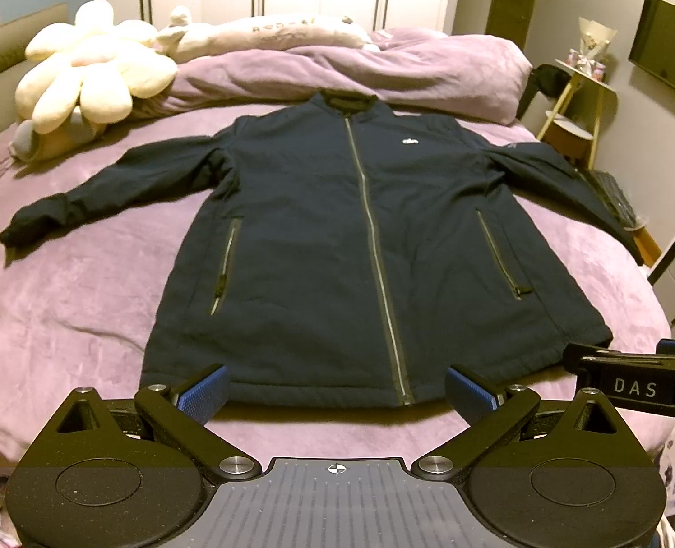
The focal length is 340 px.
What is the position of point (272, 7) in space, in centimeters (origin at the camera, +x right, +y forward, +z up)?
(-41.0, 167.5, 172.9)

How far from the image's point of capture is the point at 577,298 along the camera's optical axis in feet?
1.211

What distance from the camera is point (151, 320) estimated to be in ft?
1.139

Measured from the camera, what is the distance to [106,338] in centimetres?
32.6

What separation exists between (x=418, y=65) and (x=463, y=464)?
0.941 m

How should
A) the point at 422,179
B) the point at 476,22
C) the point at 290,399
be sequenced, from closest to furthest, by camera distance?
1. the point at 290,399
2. the point at 422,179
3. the point at 476,22

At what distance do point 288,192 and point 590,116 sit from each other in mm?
2471

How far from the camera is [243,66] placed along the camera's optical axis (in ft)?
2.469

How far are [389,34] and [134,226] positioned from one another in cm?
123.2

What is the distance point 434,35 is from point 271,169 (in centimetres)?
92.1

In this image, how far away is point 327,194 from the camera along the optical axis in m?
0.490

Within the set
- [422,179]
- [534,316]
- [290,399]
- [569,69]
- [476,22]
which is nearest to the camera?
[290,399]

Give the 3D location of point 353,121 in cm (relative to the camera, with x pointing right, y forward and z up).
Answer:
(3.5, 69.8, 33.5)

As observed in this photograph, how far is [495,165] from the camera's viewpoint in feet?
1.827

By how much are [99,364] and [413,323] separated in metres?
0.355

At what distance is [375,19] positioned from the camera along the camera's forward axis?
5.835 feet

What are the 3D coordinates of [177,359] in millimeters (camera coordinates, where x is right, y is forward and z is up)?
(-152, 292, -80)

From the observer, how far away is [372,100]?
75.9 cm

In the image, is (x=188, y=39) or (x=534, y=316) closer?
(x=534, y=316)

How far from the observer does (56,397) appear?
0.862ft

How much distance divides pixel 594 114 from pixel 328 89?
7.048ft

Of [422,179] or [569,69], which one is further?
[569,69]

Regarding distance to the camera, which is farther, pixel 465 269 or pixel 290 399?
pixel 465 269
